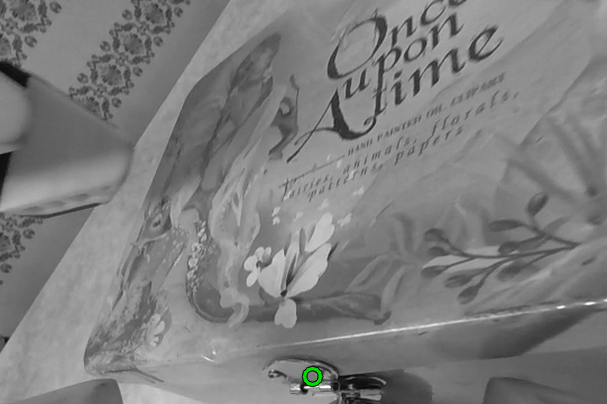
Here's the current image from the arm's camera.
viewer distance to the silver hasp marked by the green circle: 4.4 inches
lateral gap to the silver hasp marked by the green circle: right by 0.1 inches
